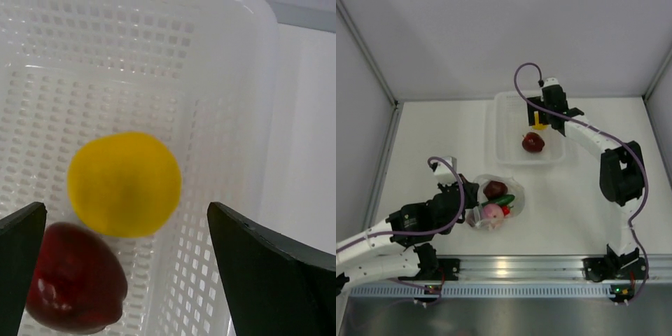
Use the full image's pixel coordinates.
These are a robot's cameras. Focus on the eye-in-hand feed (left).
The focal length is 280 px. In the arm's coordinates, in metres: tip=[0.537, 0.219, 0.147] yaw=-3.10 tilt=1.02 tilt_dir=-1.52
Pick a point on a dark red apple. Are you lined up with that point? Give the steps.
Dark red apple: pixel (78, 287)
Spot straight below the gripper: (129, 208)
Gap right in the image ≈ -0.034 m
Gap up in the image ≈ -0.054 m
Image right, in the arm's axes = (cos(yaw), sin(yaw)) = (cos(-3.10), sin(-3.10)) = (-0.999, -0.042)
Image up, in the arm's axes = (-sin(yaw), cos(yaw)) = (0.042, -0.999)
Move = gap right · image right + gap up · image up = -0.034 · (-0.999, -0.042) + (-0.054) · (0.042, -0.999) = (0.032, 0.055) m
Goal = tip + move = (0.537, 0.219) + (0.032, 0.055) = (0.569, 0.274) m
Distance to move = √(0.032² + 0.055²) = 0.064 m
Lined up (within 0.02 m)? 0.064 ≥ 0.02, so no
